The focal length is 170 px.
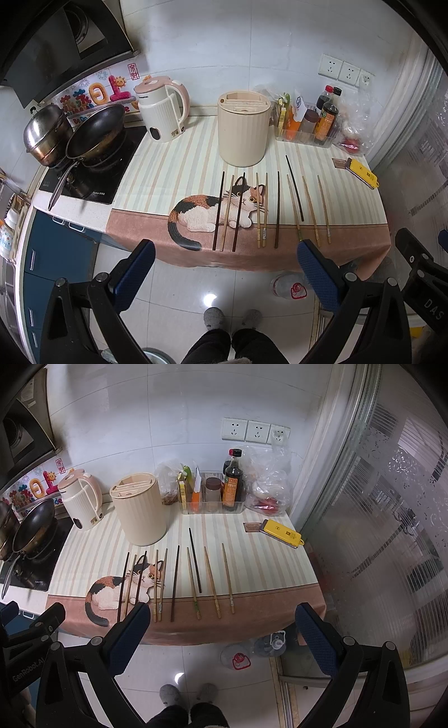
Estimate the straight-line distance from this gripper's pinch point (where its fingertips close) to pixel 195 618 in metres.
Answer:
0.34

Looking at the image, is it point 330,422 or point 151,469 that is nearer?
point 330,422

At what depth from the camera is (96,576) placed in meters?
0.46

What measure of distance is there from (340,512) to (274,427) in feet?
1.39

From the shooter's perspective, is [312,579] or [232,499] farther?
[232,499]

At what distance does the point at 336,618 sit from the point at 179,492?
0.80m

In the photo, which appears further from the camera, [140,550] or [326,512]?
[326,512]

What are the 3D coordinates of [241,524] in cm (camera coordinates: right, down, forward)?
(6.5, -11.0, 64.7)

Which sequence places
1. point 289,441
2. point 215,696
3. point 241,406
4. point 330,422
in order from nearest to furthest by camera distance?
point 330,422
point 241,406
point 289,441
point 215,696

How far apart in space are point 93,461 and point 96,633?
26.40 inches

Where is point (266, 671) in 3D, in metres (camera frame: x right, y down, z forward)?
(0.305, 0.840, 1.004)

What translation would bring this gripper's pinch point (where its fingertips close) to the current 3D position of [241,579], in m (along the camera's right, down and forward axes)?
(0.051, 0.041, 0.384)

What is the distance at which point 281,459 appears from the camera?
61.8 centimetres

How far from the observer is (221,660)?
1015 mm

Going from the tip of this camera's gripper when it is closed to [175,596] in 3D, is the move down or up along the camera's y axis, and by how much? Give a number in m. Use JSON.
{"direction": "down", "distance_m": 0.083}

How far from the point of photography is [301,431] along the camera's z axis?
0.54 meters

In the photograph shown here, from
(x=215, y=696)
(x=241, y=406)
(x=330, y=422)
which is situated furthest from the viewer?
(x=215, y=696)

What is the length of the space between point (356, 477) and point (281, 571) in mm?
438

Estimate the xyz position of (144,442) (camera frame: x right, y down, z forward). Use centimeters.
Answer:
(-30.6, -42.3, 51.3)

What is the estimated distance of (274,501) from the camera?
62.6 cm

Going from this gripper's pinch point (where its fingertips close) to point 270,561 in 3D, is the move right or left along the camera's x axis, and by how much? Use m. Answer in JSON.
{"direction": "right", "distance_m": 0.151}

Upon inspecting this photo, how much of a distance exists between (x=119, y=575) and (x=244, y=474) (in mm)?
553

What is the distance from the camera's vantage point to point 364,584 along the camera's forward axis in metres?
0.44

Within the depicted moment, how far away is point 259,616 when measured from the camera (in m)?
0.45

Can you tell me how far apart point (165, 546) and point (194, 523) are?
140mm

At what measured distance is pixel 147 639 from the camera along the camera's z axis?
437 mm

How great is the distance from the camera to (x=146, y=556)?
52.6 centimetres
